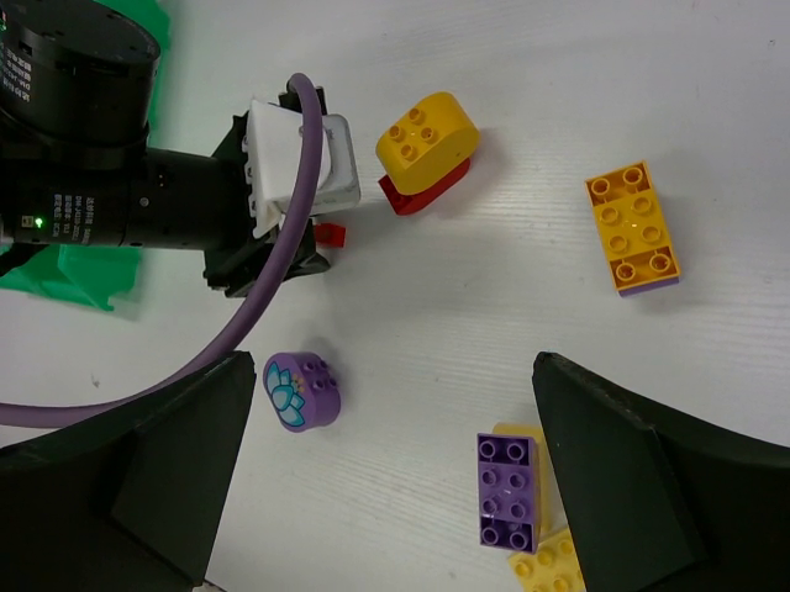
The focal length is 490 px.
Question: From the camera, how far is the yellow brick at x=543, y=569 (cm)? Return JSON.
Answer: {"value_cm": 28.3}

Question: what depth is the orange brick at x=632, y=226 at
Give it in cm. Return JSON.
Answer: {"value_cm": 24.9}

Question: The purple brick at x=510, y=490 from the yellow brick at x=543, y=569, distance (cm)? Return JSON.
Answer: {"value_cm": 6.0}

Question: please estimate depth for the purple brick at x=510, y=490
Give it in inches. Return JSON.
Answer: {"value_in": 10.5}

